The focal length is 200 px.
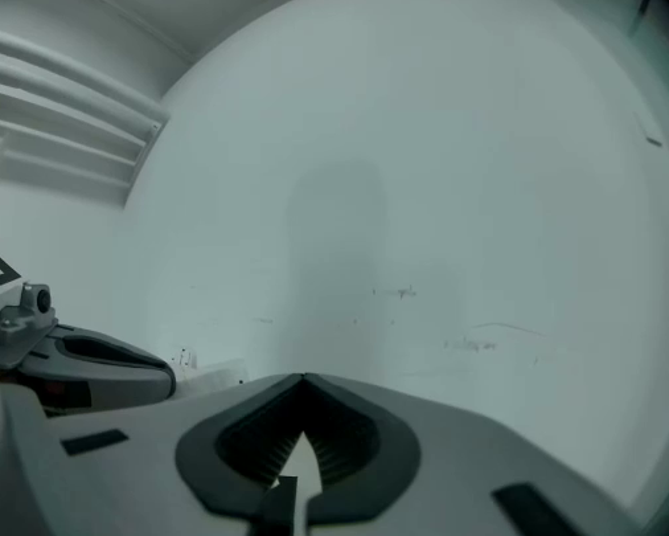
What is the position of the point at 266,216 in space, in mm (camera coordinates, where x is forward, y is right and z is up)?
(407, -144, 113)

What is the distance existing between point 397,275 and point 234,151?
1.714ft

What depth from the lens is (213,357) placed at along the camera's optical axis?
1.380 ft

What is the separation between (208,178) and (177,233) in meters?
0.205

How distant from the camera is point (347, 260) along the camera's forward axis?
34.2 centimetres

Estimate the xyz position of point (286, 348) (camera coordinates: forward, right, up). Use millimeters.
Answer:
(360, -91, -157)

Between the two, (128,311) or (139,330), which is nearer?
(139,330)

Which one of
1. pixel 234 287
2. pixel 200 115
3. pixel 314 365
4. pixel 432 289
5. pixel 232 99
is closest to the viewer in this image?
pixel 432 289

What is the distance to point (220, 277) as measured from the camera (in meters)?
0.435

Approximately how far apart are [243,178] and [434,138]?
1.386 ft

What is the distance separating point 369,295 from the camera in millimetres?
324

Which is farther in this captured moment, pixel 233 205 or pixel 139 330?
pixel 139 330

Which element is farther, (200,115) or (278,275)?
(200,115)

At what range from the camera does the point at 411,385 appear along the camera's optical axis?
28.4cm

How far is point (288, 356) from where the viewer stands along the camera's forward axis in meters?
0.357

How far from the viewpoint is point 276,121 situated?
43.0 centimetres

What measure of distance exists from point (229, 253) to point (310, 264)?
0.711ft

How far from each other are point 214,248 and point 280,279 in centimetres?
22.3

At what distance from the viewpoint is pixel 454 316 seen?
0.917 ft

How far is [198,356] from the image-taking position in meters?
0.440

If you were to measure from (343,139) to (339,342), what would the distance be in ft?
1.267

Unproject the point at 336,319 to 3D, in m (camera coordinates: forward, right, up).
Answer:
(0.336, 0.004, -0.088)

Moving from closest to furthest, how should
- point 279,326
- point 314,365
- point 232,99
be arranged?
point 314,365
point 279,326
point 232,99
